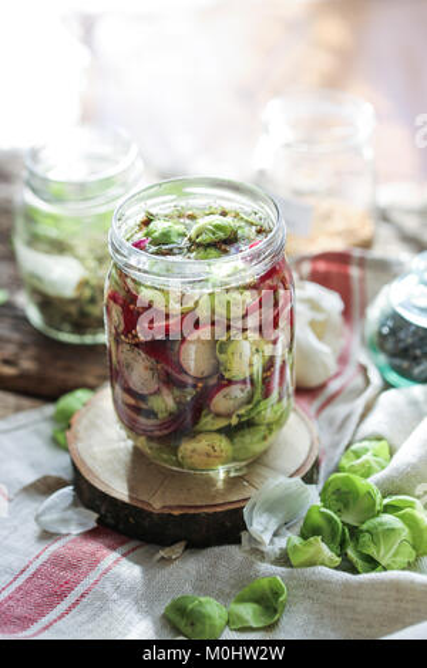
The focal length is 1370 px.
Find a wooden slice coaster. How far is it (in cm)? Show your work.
Pixel: (168, 489)
Opposite edges: (77, 475), (305, 475)
Size in pixels = 305 − 77 = 228 px
Physical size ≈ 10.6 cm
Depth = focal length × physical size / size in pixels = 1370 × 10.6 / 228 = 63.7 cm
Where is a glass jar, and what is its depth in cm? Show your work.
Pixel: (199, 334)
Opposite edges: (194, 178), (205, 471)
Size in pixels = √((205 − 194)² + (471 − 178)²) = 293 px
Physical size ≈ 13.0 cm
Depth = focal length × physical size / size in pixels = 1370 × 13.0 / 293 = 60.8 cm
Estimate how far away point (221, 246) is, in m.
0.595
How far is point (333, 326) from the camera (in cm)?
74.0
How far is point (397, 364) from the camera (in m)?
0.715
